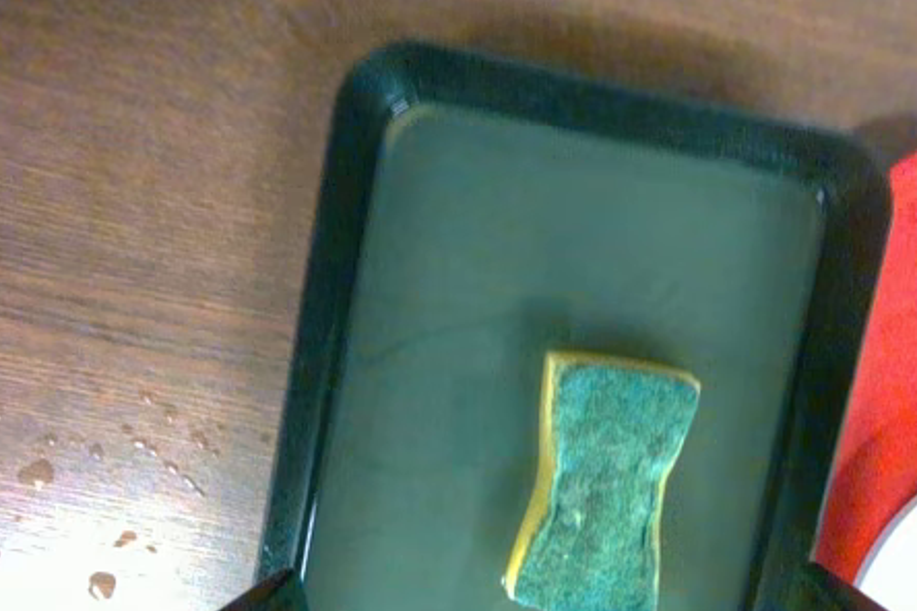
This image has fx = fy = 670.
measured fingertip distance to the sponge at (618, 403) = 14.7 cm
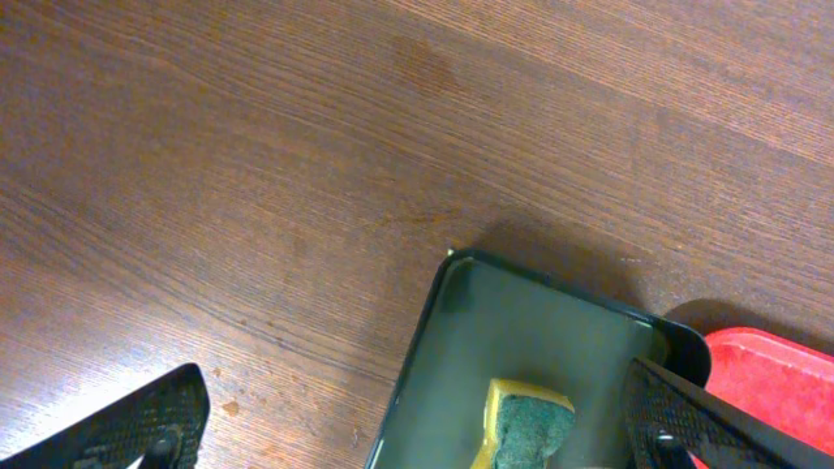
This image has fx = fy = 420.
measured fingertip distance to the sponge = 21.7 cm
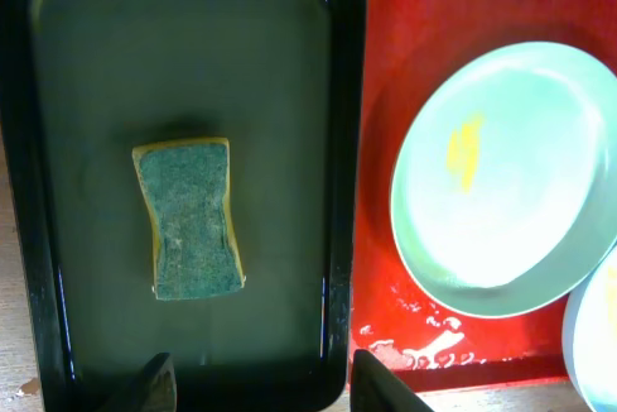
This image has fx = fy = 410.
measured fingertip distance to the dark green tray at (126, 73) = 20.7 cm
